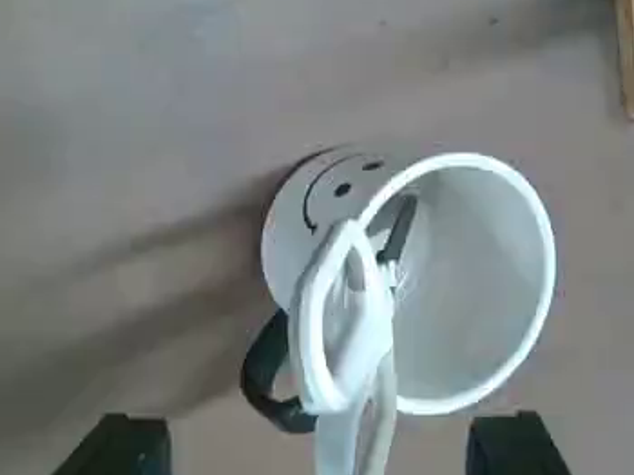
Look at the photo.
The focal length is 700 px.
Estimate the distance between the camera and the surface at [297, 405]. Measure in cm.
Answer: 25.6cm
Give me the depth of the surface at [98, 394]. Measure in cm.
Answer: 29.1cm
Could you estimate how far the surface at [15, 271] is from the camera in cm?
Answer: 27.0cm
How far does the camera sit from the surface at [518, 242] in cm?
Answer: 27.3cm
